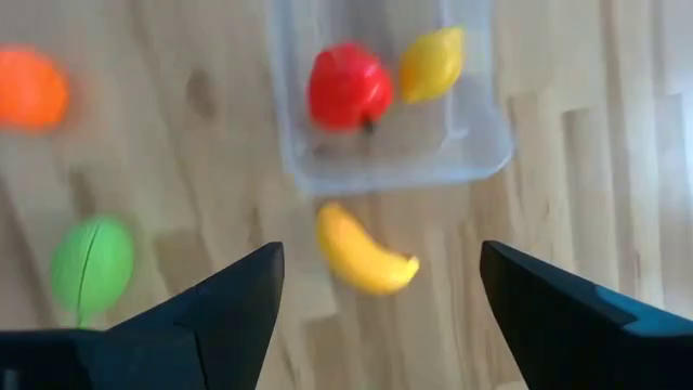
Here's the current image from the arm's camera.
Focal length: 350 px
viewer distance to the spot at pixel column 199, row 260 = 11.1 inches
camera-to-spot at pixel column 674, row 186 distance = 12.7 inches
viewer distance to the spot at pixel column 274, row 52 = 10.4 inches
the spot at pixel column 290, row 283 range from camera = 11.6 inches
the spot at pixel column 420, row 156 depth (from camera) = 11.4 inches
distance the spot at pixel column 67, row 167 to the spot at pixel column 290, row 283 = 7.4 inches
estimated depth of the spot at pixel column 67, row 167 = 10.2 inches
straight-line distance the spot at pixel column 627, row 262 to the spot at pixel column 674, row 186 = 3.2 inches
